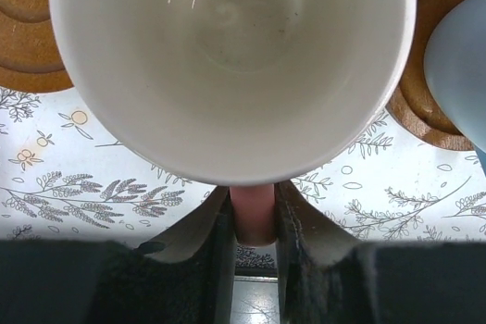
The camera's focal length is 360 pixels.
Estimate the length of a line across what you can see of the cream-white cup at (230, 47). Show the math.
Physical span ≈ 7.7 cm
Endpoints: (58, 47), (408, 47)
Apparent span = 408 − 58 = 350 px
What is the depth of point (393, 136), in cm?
20.8
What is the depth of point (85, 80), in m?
0.081
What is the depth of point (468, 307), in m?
0.030
